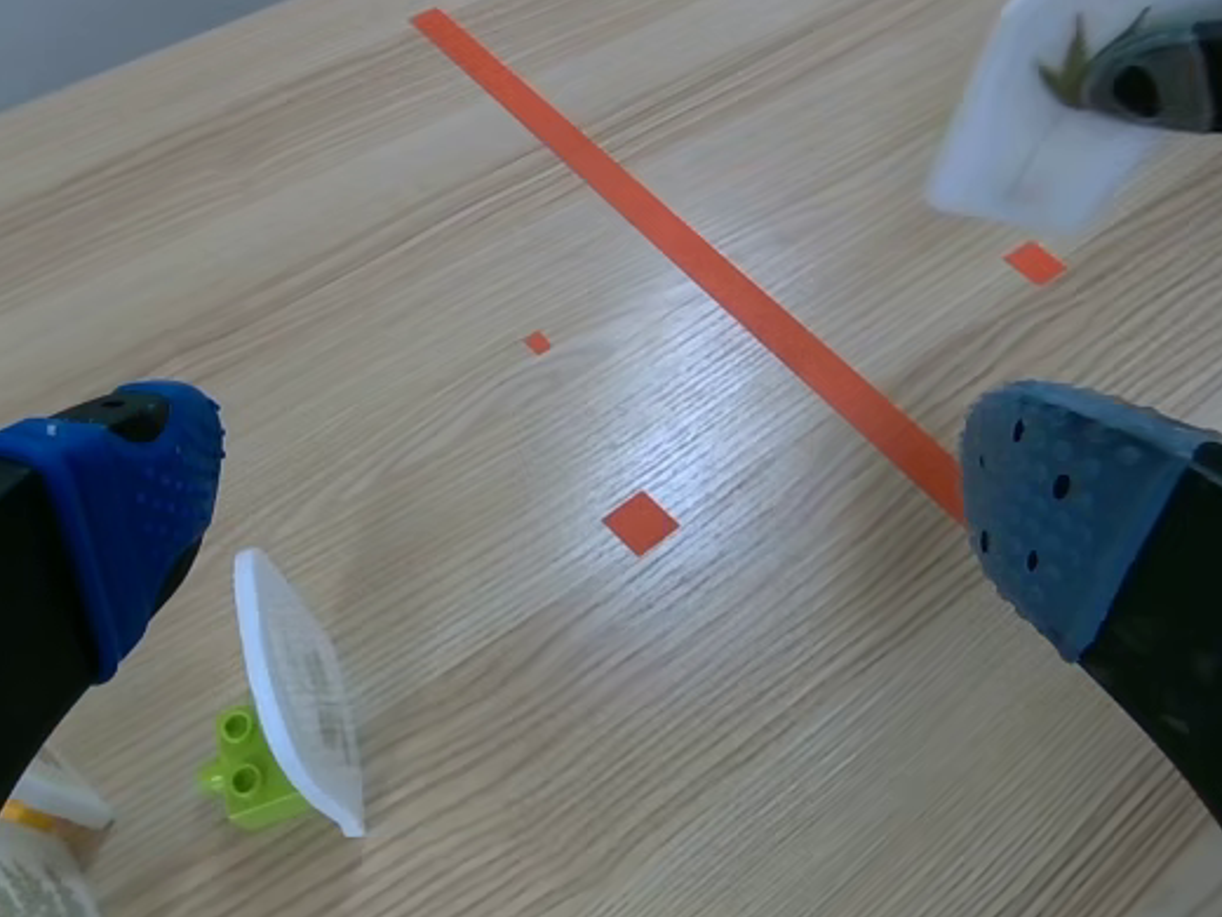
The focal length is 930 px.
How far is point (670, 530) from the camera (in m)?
0.321
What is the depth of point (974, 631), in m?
0.296
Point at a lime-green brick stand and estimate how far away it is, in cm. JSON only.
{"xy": [259, 795], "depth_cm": 25.2}
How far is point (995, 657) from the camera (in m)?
0.291
